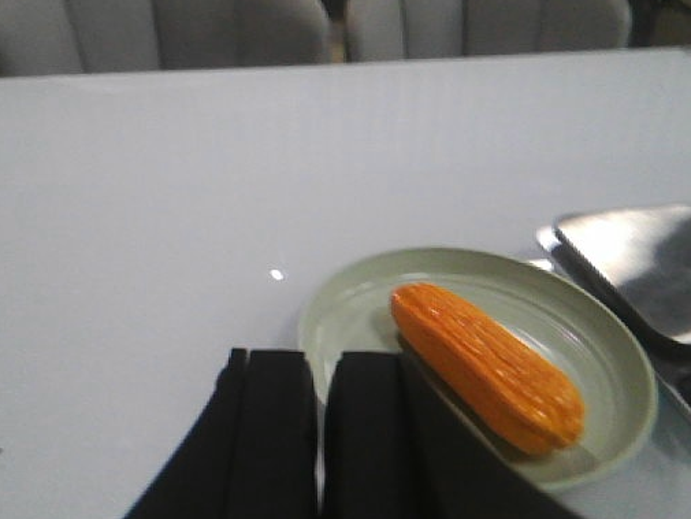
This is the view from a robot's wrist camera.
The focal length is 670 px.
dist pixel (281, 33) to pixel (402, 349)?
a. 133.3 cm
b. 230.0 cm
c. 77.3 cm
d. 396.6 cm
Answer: c. 77.3 cm
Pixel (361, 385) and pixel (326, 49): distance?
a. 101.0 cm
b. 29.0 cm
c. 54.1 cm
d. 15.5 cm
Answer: a. 101.0 cm
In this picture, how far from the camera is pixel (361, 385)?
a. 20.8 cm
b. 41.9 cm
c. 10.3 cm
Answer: c. 10.3 cm
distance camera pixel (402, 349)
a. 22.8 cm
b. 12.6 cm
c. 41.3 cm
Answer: c. 41.3 cm
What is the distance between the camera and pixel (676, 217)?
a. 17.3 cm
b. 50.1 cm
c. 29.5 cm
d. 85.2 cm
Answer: b. 50.1 cm
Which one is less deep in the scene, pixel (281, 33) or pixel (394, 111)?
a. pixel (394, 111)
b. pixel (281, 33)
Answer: a. pixel (394, 111)
